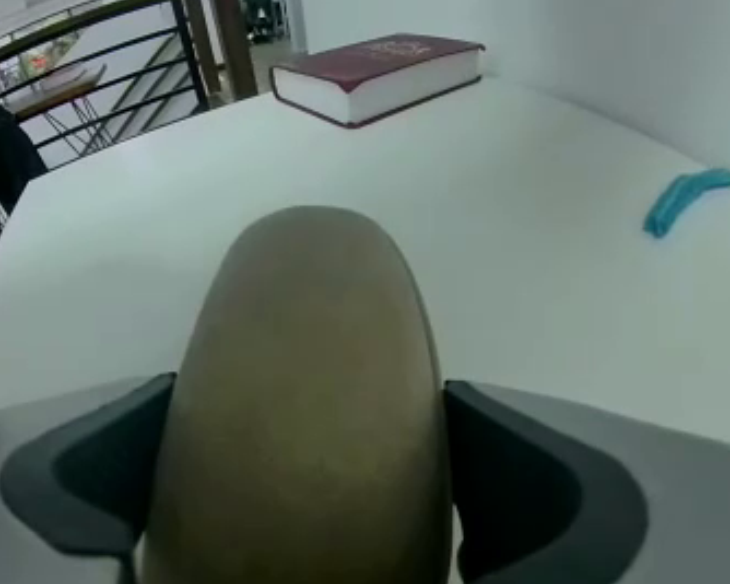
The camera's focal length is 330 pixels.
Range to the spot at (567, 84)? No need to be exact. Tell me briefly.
Along the camera's viewing axis, the spot at (567, 84) is 0.29 m out.
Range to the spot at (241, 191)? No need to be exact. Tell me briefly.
Along the camera's viewing axis, the spot at (241, 191) is 0.22 m out.
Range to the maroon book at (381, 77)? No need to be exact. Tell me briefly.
Along the camera's viewing axis, the maroon book at (381, 77) is 0.26 m out.
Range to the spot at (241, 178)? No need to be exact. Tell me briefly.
Along the camera's viewing axis, the spot at (241, 178) is 0.24 m out.
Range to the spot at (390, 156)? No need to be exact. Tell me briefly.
Along the camera's viewing axis, the spot at (390, 156) is 0.24 m out.
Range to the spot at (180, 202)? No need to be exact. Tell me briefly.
Along the camera's viewing axis, the spot at (180, 202) is 0.22 m out.
